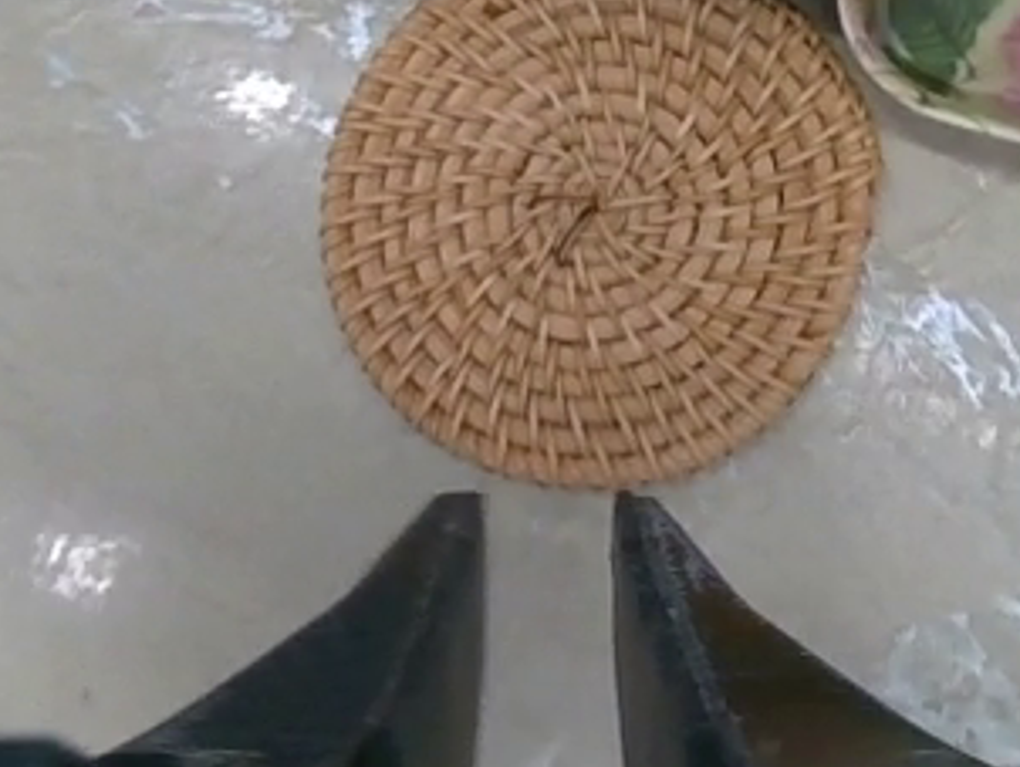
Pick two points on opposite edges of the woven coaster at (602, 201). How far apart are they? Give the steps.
Actual size ≈ 9.6 cm
Opposite edges: (328, 163), (857, 269)
Size in the image = √((857 − 328)² + (269 − 163)²) = 540 px
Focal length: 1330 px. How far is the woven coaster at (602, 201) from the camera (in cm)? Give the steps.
Distance from the camera = focal length × actual size ÷ size in the image = 1330 × 9.6 ÷ 540 = 23.6 cm
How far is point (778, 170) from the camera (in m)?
0.23
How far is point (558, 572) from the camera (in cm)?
23.7
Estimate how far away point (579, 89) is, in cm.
23.5
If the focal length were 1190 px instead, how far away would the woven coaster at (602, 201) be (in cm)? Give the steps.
Distance from the camera = focal length × actual size ÷ size in the image = 1190 × 9.6 ÷ 540 = 21.2 cm
